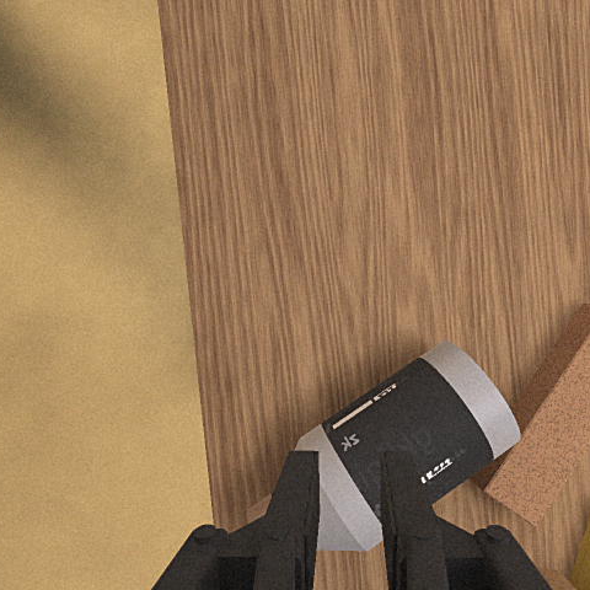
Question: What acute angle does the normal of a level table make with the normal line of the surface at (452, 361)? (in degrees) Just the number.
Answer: 59

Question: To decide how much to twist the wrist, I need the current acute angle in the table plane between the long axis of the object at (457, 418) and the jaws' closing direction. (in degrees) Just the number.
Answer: 32

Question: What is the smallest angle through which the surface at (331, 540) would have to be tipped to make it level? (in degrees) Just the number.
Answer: 38

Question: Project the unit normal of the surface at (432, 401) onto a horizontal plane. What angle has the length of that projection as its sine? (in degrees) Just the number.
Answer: 39

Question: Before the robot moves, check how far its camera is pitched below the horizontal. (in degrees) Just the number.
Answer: 85

